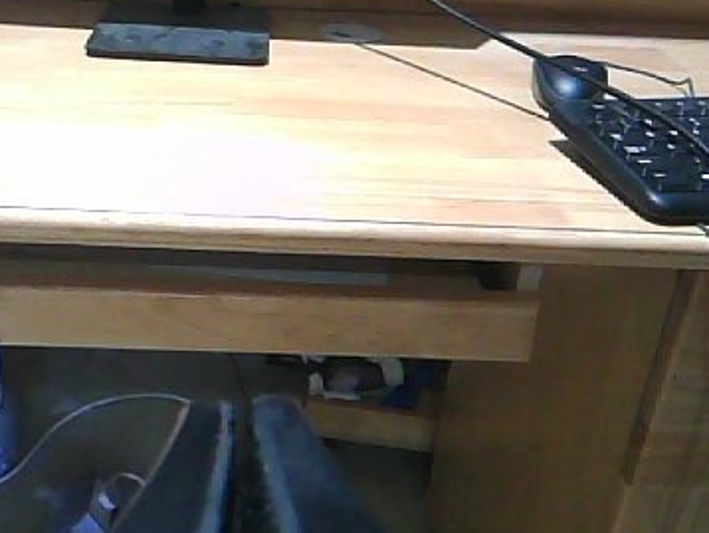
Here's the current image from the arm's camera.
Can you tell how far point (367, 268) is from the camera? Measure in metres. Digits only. 0.698
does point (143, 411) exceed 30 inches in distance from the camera yes
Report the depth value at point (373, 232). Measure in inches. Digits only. 25.2
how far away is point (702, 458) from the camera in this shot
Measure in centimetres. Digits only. 79.5
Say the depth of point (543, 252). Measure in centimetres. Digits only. 66.4
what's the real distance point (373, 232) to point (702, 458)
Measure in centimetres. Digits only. 33.8
